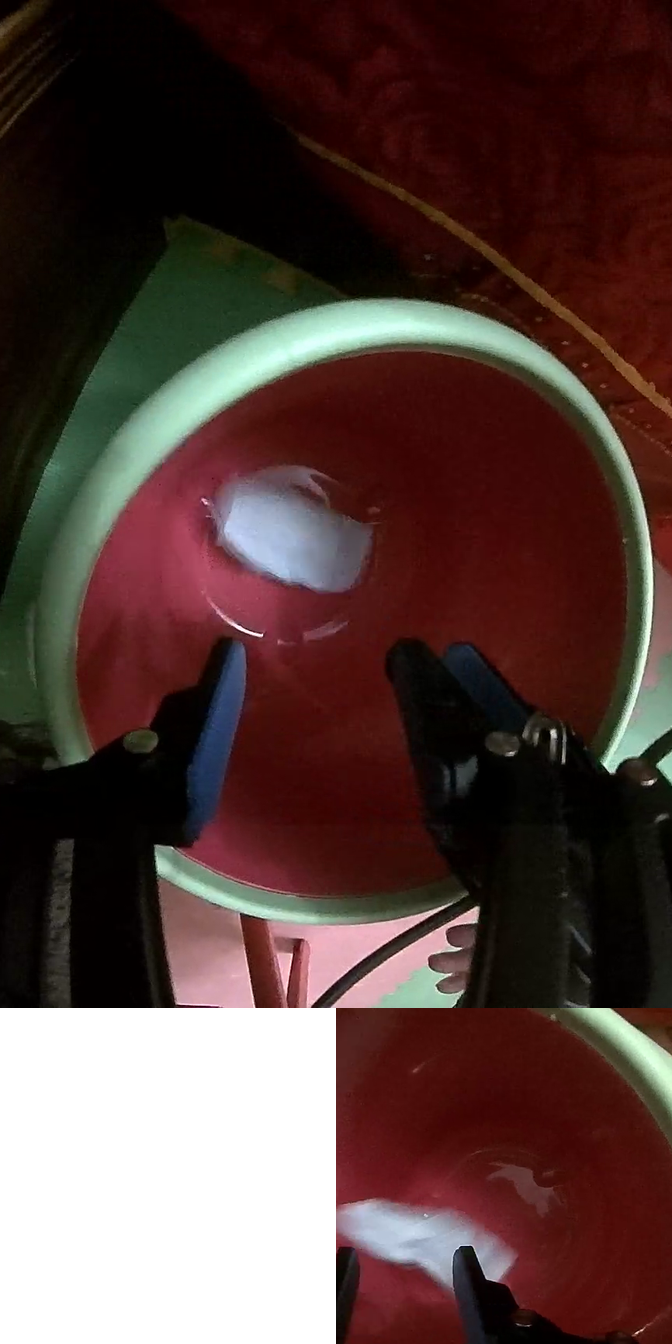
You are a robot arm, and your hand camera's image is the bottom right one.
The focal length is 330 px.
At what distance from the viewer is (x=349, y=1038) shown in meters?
0.131

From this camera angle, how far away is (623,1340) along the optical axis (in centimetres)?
8.2

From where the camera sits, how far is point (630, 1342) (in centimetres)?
8.2

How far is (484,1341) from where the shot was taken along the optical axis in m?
0.082
